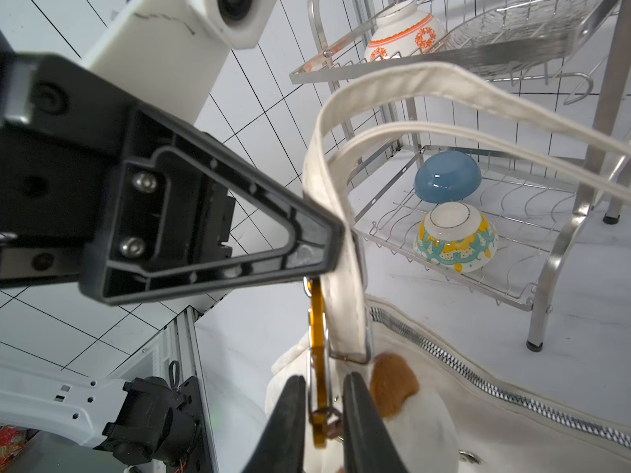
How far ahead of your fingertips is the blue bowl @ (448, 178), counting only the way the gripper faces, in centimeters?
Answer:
38.8 centimeters
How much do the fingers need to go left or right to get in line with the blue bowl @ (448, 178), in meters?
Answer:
right by 0.211 meters
